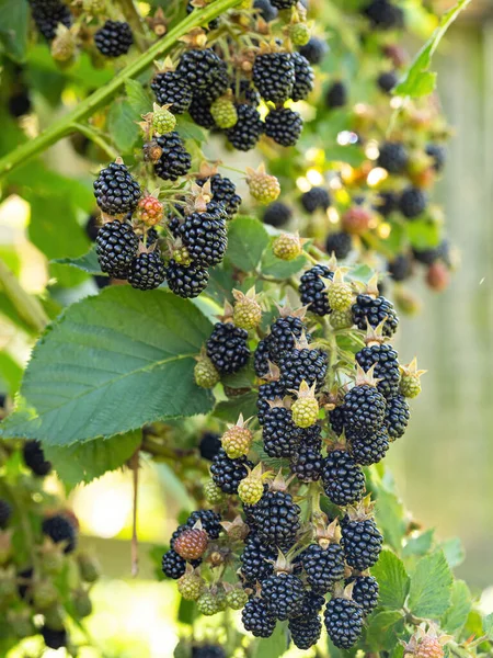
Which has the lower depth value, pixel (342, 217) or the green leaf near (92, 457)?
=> the green leaf near (92, 457)
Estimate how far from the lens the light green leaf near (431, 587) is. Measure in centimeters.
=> 65.2 centimeters
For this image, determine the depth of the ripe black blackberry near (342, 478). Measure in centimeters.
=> 60.2 centimeters
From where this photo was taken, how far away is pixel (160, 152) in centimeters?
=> 63.1 centimeters
